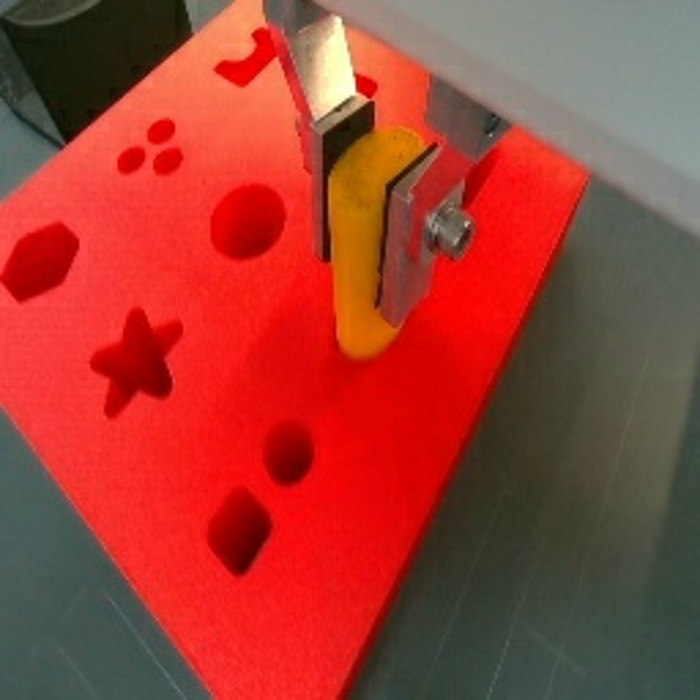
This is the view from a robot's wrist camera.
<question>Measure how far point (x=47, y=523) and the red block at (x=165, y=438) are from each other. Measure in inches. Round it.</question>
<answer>I'd say 4in.</answer>
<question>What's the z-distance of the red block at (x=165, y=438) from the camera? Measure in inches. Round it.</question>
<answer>It's 6in away.</answer>
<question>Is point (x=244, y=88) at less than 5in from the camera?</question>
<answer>No</answer>
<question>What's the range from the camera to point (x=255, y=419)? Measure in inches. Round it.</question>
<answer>That's 6in.</answer>
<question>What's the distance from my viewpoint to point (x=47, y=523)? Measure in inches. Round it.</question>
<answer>8in, roughly.</answer>
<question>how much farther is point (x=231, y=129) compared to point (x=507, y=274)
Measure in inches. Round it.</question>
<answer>Estimated 2in.</answer>
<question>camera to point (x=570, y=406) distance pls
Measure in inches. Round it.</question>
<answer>8in from the camera.</answer>
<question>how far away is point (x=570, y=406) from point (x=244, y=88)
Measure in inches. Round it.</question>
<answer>It comes to 8in.</answer>
